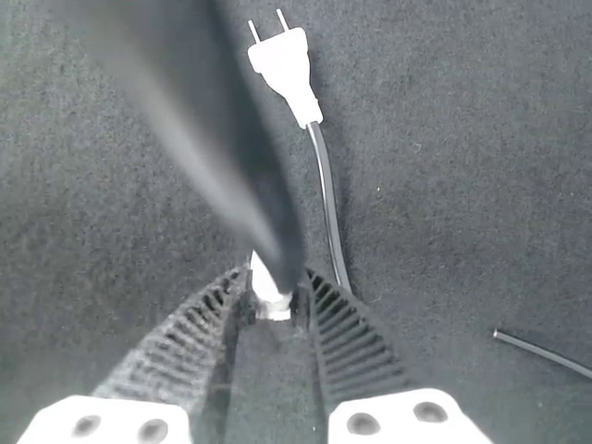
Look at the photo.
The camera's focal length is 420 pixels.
Between the spot at (168, 328) and the spot at (466, 124), the greater distance from the camera belongs to the spot at (466, 124).
The distance between the lens and the white two-prong plug at (282, 60) is 173 mm.
Looking at the spot at (121, 388) and the spot at (280, 293), what sits nearer the lens is the spot at (121, 388).
